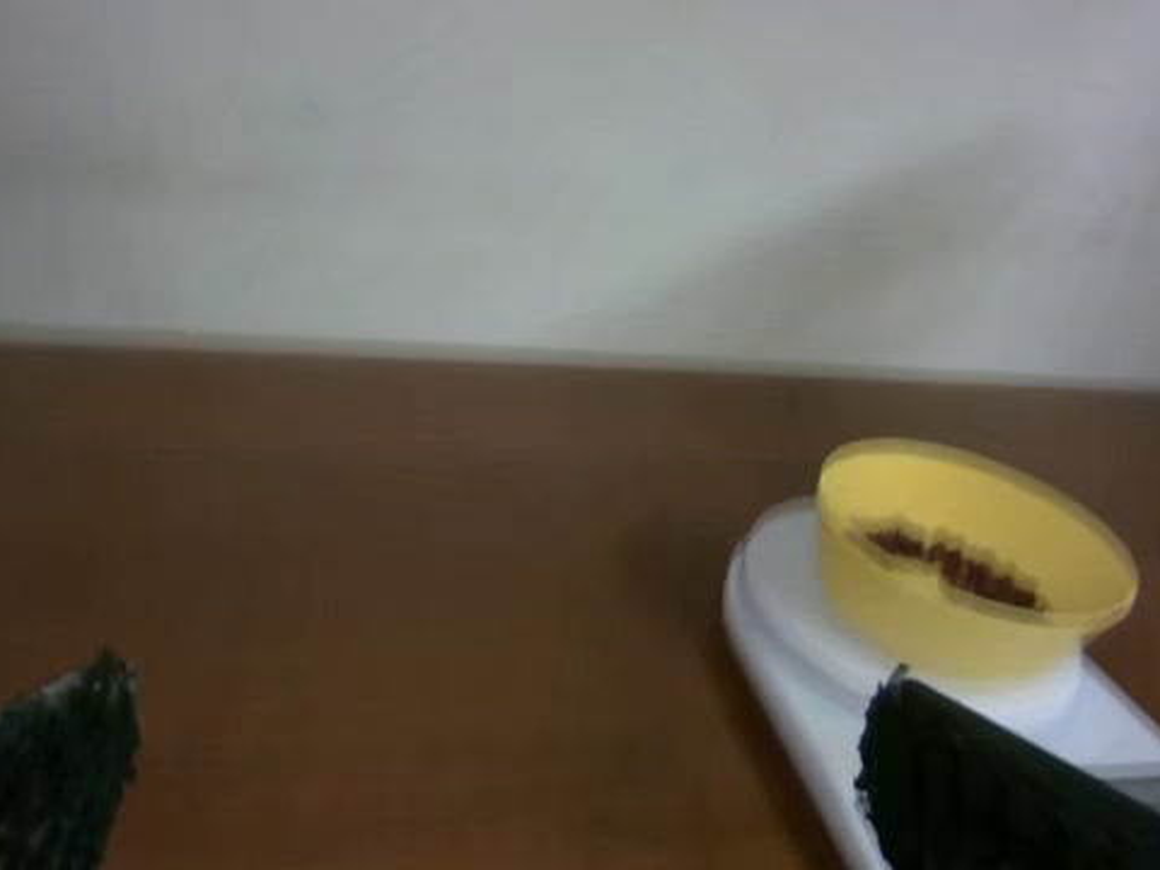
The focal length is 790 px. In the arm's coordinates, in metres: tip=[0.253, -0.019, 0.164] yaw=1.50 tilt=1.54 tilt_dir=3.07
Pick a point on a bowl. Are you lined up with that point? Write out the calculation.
Bowl: pixel (977, 561)
Going straight down, the gripper lands: below the picture
Offset right in the picture ≈ 0.231 m
Offset up in the picture ≈ 0.226 m
Picture right, in the arm's axes = (cos(yaw), sin(yaw)) = (cos(1.50), sin(1.50)) = (0.071, 0.997)
Picture up, in the arm's axes = (-sin(yaw), cos(yaw)) = (-0.997, 0.071)
Move = offset right · picture right + offset up · picture up = 0.231 · (0.071, 0.997) + 0.226 · (-0.997, 0.071) = (-0.209, 0.246) m
Goal = tip + move = (0.253, -0.019) + (-0.209, 0.246) = (0.044, 0.227) m
Distance to move = √((-0.209)² + 0.246²) = 0.323 m
Lined up (within 0.02 m)? 0.323 ≥ 0.02, so no
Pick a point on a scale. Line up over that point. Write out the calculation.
Scale: pixel (801, 653)
Going straight down, the gripper lands: below the picture
Offset right in the picture ≈ 0.132 m
Offset up in the picture ≈ 0.173 m
Picture right, in the arm's axes = (cos(yaw), sin(yaw)) = (cos(1.50), sin(1.50)) = (0.071, 0.997)
Picture up, in the arm's axes = (-sin(yaw), cos(yaw)) = (-0.997, 0.071)
Move = offset right · picture right + offset up · picture up = 0.132 · (0.071, 0.997) + 0.173 · (-0.997, 0.071) = (-0.163, 0.144) m
Goal = tip + move = (0.253, -0.019) + (-0.163, 0.144) = (0.090, 0.125) m
Distance to move = √((-0.163)² + 0.144²) = 0.217 m
Lined up before moving (within 0.02 m)? 0.217 ≥ 0.02, so no
